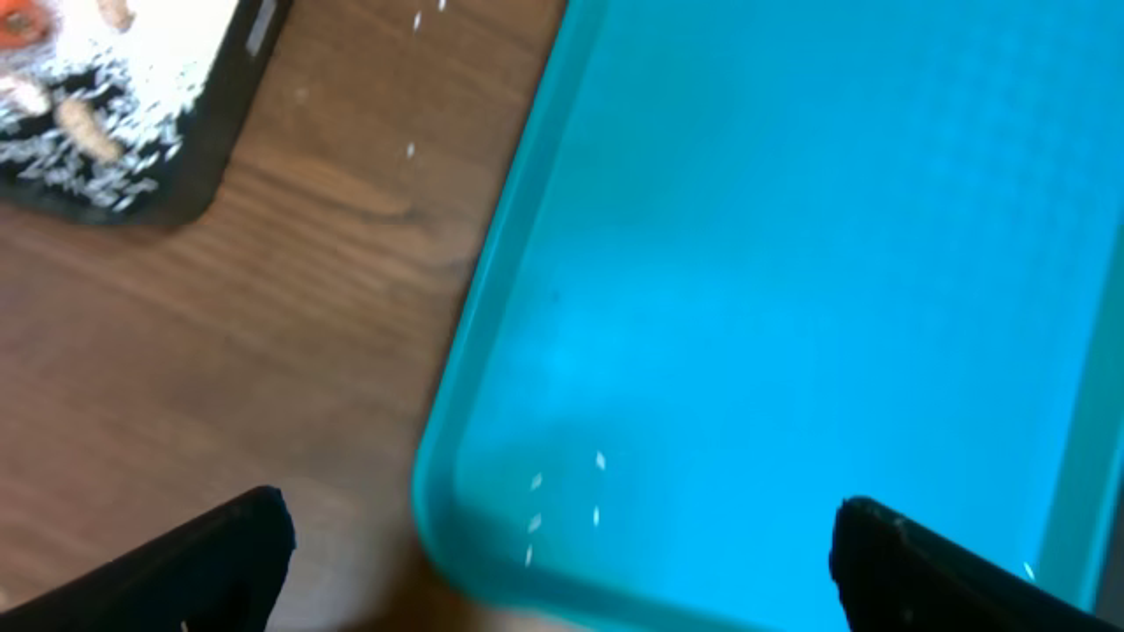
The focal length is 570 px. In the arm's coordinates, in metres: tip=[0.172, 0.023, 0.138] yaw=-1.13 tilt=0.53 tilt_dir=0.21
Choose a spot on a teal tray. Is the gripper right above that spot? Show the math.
Teal tray: at (794, 318)
Where the gripper would land: (516, 416)
Offset right in the picture: about 0.123 m
Offset up in the picture: about 0.043 m
Picture right, in the arm's axes = (cos(yaw), sin(yaw)) = (cos(-1.13), sin(-1.13)) = (0.427, -0.904)
Picture up, in the arm's axes = (-sin(yaw), cos(yaw)) = (0.904, 0.427)
Move = offset right * picture right + offset up * picture up = 0.123 * (0.427, -0.904) + 0.043 * (0.904, 0.427) = (0.091, -0.093) m
Goal = tip + move = (0.172, 0.023) + (0.091, -0.093) = (0.263, -0.070) m
Distance to move = sqrt(0.091^2 + (-0.093)^2) = 0.130 m
Lined up (within 0.02 m)? 0.130 >= 0.02, so no
